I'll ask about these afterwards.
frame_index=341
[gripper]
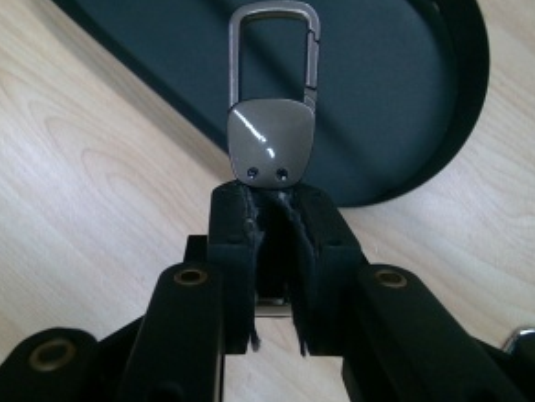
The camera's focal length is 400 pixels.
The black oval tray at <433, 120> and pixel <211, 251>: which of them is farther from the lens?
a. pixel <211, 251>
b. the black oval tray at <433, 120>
b
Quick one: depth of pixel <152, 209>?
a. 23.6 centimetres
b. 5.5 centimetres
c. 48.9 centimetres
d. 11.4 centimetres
a
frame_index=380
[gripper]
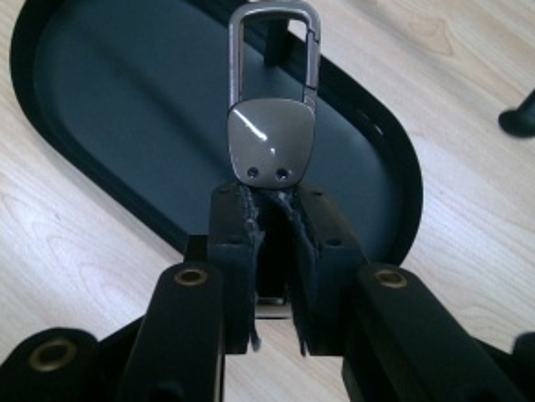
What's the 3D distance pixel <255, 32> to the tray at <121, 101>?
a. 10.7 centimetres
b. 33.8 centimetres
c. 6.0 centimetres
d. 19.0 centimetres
a
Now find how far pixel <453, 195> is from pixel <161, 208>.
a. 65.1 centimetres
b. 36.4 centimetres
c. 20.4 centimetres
c
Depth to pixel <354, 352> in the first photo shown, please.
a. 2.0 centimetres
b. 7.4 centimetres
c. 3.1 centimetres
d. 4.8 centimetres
b
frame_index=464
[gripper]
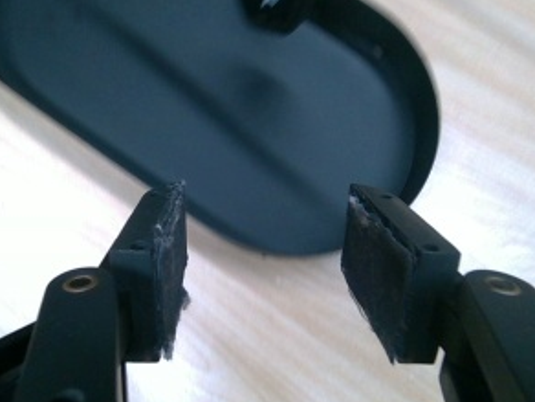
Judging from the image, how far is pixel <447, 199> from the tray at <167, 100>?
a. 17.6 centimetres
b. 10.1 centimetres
a
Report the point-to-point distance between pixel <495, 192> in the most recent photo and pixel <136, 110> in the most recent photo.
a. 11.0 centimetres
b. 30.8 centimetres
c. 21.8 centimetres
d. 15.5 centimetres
c
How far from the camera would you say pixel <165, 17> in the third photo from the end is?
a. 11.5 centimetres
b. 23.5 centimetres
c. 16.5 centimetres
b
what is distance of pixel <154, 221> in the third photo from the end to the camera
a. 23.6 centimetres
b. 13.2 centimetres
a
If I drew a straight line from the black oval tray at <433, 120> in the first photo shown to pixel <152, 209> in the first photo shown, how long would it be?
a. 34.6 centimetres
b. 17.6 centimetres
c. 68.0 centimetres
b
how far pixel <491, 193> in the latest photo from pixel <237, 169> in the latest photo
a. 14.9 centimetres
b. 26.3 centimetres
a
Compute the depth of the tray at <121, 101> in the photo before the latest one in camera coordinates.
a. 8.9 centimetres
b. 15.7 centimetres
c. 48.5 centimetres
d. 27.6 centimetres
d
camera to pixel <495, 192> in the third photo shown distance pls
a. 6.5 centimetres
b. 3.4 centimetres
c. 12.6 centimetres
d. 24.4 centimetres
d
